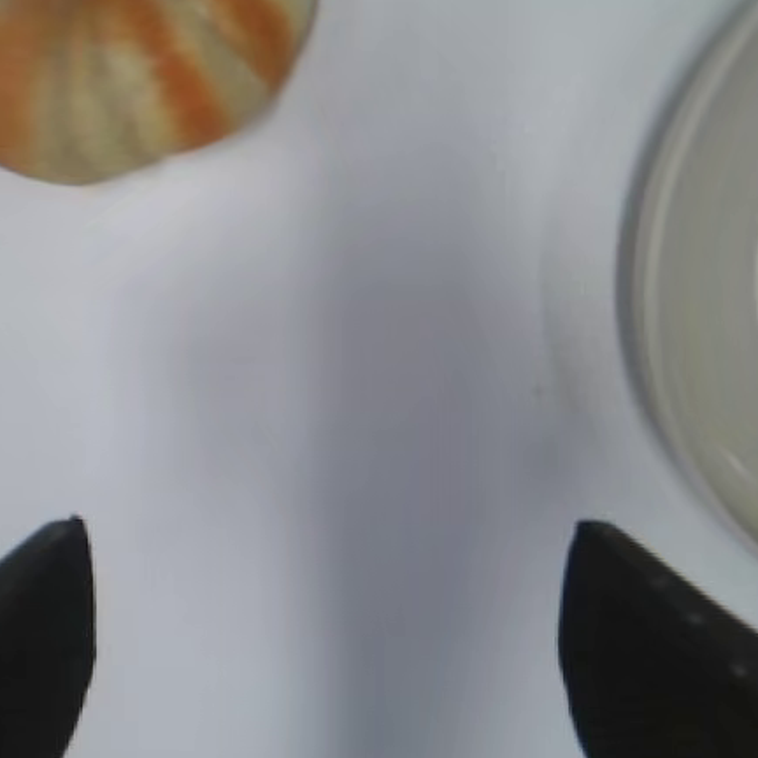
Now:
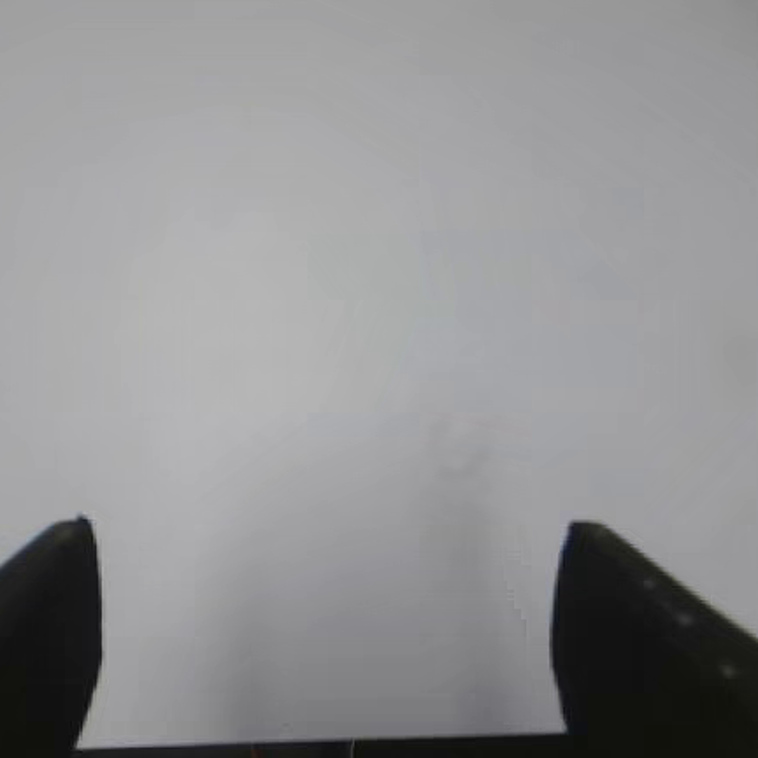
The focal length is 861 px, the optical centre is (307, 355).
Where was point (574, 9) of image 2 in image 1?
[468, 555]
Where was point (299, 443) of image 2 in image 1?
out of view
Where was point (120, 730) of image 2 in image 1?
out of view
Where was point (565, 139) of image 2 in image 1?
[457, 699]
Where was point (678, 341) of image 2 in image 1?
out of view
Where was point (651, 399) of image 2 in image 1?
out of view
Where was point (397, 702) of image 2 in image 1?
out of view
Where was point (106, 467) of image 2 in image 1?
out of view
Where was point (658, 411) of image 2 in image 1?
out of view
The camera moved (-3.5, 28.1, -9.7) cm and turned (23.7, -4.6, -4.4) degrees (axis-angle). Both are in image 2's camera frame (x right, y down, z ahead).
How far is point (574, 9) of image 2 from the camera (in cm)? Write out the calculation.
In image 1: (468, 555)
Lens distortion: small
With the camera's turn undone = (468, 555) rotated by (-23.7, 4.6, 4.4) degrees = (550, 1028)
Disparity in y = 1028 − 9 = 1019 px
Pixels from centre = 1028 − 355 = 673 px
Depth = (focal length × move down − pixels from centre × move ahead) / disparity = (861 × 28.1 − 673 × (-9.7)) / 1019 = (24194.1 − (-6528.1)) / 1019 = 30722.2 / 1019 = 30.1 cm
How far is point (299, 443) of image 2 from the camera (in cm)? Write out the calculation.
In image 1: out of view, so can't triangulate
Depth by eye ≈ 26.8 cm
